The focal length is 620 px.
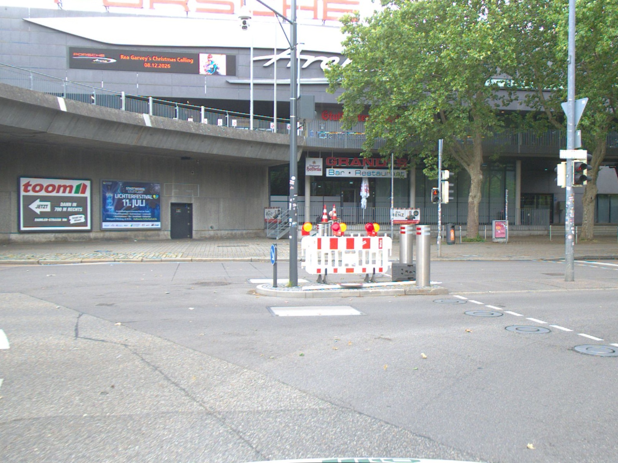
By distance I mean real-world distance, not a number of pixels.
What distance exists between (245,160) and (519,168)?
20.2 m

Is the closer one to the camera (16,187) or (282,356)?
(282,356)

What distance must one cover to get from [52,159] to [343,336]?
95.3 feet

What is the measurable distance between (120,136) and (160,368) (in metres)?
26.7

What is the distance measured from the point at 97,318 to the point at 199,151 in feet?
85.3

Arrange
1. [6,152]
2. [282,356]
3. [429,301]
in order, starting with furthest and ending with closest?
[6,152], [429,301], [282,356]

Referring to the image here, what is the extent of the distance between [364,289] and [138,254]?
15772mm

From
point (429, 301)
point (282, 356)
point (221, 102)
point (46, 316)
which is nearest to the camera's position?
point (282, 356)

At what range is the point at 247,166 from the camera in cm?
4223

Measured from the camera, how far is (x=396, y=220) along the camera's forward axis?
133 ft

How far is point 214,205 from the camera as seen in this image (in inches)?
1590

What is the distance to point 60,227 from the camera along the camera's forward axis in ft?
111

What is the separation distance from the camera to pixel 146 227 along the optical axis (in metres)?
37.1

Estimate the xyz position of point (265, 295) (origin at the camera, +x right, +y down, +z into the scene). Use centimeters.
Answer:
(-89, 126, 1303)

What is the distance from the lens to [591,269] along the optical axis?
1957 cm

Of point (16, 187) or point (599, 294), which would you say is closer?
point (599, 294)

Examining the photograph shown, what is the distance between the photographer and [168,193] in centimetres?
3817

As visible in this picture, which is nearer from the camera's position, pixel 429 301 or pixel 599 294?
pixel 429 301

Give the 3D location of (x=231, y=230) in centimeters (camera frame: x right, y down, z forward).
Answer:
(-507, -3, 4136)

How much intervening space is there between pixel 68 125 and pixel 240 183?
14394 mm

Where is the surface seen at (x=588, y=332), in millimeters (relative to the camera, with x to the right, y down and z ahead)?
(4151, 1430, 9074)

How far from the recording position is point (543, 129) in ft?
137

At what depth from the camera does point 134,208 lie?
36512 mm
